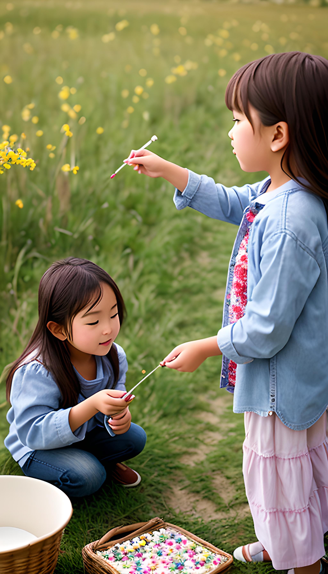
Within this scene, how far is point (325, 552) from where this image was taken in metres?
1.68

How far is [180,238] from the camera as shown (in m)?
3.93

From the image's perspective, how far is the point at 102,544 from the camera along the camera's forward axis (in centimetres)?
172

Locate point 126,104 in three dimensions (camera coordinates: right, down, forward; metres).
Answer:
(-0.28, -1.38, 4.33)

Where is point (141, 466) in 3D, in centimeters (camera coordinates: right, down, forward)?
(-9, 71, 226)

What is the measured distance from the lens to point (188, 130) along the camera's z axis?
4.54m

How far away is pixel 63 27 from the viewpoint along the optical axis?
4.78m

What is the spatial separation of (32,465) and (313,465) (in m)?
0.93

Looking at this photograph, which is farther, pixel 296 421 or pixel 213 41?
pixel 213 41

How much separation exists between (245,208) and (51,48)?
3610mm

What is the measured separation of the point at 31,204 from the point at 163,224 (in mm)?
919

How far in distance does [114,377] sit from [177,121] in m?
3.03

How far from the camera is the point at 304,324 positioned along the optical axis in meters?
1.40

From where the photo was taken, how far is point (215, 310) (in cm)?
351

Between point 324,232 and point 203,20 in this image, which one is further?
point 203,20

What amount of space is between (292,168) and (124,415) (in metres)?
0.90

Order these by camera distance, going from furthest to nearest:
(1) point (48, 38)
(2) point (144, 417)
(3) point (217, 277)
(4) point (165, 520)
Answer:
(1) point (48, 38) → (3) point (217, 277) → (2) point (144, 417) → (4) point (165, 520)

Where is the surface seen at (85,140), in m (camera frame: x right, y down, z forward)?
(-0.54, -1.01, 3.96)

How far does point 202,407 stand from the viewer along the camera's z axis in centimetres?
275

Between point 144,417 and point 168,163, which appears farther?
point 144,417

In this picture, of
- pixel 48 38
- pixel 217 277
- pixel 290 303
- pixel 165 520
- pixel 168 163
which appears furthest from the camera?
pixel 48 38

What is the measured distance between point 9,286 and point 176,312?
97 cm

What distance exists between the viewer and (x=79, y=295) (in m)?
1.76
